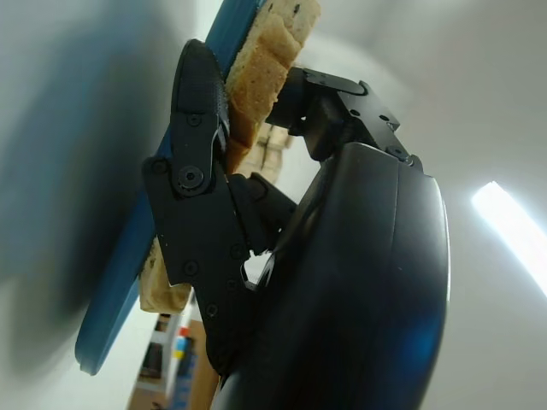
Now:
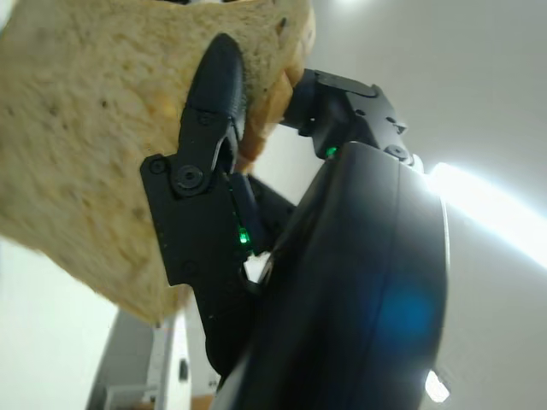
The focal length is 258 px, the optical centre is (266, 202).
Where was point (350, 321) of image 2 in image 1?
on the gripper
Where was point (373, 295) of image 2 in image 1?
on the gripper
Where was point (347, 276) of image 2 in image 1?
on the gripper
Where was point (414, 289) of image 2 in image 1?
on the gripper
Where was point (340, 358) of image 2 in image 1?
on the gripper
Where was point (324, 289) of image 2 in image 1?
on the gripper
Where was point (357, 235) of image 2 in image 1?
on the gripper
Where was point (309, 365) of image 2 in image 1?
on the gripper
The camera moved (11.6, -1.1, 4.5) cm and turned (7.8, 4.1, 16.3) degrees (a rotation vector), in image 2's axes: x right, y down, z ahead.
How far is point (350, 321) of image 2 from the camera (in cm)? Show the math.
Match in image 1: it moves with the camera, so can't triangulate
Depth ≈ 5.4 cm
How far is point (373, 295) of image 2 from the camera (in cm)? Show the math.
Match in image 1: it moves with the camera, so can't triangulate
Depth ≈ 5.5 cm
